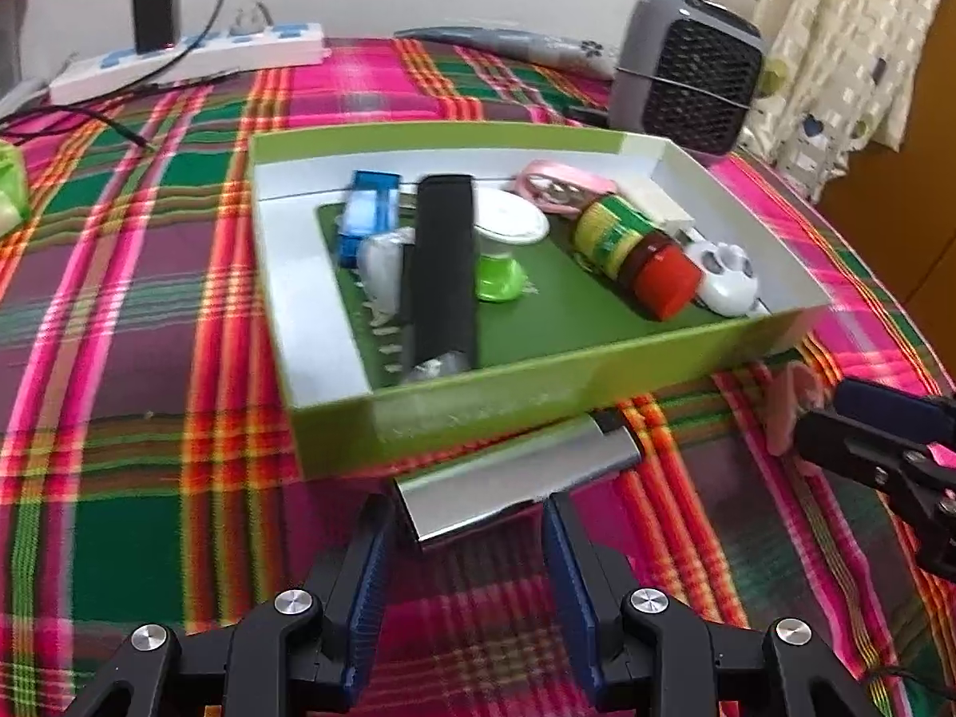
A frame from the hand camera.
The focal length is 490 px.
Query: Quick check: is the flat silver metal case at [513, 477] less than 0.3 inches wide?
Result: no
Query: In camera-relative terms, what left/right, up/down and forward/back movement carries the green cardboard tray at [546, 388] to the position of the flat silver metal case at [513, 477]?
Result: left 0.4 inches, down 0.9 inches and back 0.1 inches
